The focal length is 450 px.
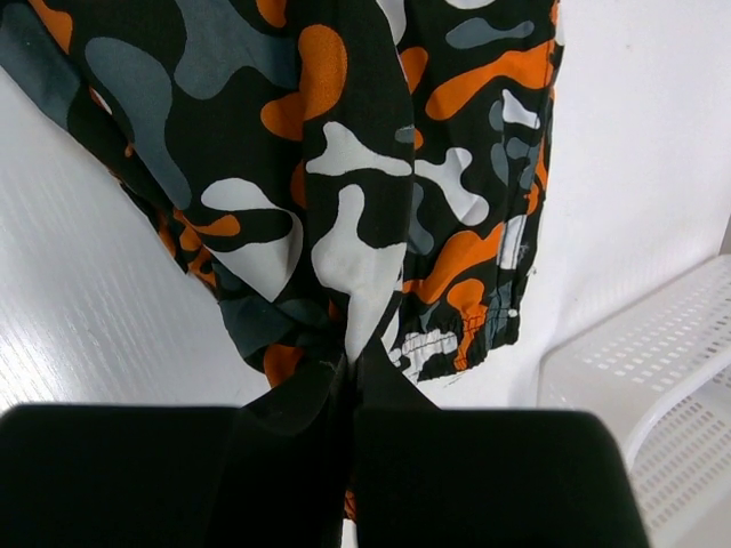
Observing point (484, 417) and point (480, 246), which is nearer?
point (484, 417)

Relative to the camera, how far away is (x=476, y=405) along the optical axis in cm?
36.1

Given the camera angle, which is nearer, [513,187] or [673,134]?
[513,187]

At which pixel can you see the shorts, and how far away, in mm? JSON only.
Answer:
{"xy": [331, 171], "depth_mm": 134}

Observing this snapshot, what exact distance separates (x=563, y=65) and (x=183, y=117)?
22.5 centimetres

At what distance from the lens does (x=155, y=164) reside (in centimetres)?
14.0

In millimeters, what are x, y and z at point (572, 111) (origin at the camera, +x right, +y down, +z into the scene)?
(125, -102, 283)

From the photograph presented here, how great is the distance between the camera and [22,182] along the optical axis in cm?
15.9

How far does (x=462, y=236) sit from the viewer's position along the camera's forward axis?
0.204 m

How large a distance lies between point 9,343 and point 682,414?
645 mm

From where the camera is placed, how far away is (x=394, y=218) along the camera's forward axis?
0.454 feet

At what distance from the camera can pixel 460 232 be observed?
20.3 centimetres

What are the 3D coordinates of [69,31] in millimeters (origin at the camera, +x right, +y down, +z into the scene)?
(-88, -69, 128)

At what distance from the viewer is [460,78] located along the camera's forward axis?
0.571 feet

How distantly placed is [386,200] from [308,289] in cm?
4.0

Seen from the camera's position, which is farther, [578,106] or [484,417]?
[578,106]

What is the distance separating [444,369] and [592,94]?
0.657 ft

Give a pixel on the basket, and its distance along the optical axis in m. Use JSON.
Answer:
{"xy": [651, 377], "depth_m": 0.308}

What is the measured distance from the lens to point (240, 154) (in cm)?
14.2
